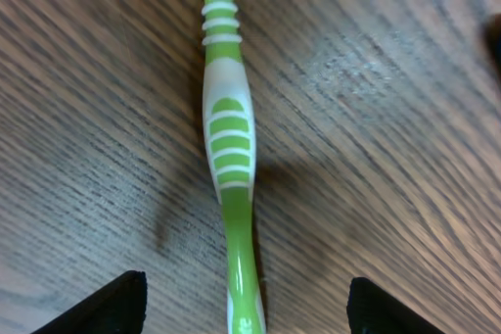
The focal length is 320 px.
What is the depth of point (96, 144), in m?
0.093
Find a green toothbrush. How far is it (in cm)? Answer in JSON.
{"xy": [228, 108], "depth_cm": 7.8}
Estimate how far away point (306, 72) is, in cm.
8.6
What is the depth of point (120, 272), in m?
0.110
